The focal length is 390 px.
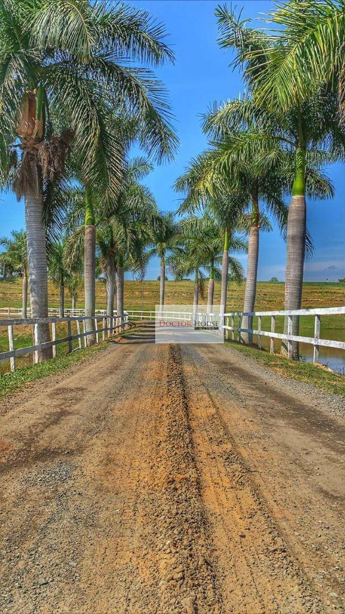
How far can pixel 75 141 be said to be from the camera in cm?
1148

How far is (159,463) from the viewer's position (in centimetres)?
319

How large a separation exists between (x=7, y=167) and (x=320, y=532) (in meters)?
11.1

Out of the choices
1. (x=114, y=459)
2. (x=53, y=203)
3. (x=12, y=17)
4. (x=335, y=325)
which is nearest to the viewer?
(x=114, y=459)

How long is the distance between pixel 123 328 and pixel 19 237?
21.8 meters

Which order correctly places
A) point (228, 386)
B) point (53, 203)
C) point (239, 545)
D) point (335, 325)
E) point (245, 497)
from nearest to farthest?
point (239, 545) < point (245, 497) < point (228, 386) < point (53, 203) < point (335, 325)

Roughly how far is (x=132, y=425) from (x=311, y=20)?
340 inches

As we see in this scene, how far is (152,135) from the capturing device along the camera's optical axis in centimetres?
1251

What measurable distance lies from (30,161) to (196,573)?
1136cm

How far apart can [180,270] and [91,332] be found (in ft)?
82.6

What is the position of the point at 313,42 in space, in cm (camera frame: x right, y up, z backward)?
(289, 542, -791)

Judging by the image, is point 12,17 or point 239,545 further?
point 12,17

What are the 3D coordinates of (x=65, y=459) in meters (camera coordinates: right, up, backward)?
(-0.93, -1.33, -3.37)

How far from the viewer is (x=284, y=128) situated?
13016mm

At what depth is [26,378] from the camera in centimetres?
739

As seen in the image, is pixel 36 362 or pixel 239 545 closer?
pixel 239 545

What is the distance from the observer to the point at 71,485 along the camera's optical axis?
9.45 feet

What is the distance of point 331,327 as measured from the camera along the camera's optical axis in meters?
41.8

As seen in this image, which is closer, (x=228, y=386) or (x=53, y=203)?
(x=228, y=386)

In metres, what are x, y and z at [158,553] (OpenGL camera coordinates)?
(-0.07, -1.32, -2.06)

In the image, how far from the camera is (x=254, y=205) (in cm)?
1838

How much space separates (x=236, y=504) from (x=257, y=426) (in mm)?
1715

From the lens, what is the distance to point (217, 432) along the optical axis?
13.0ft
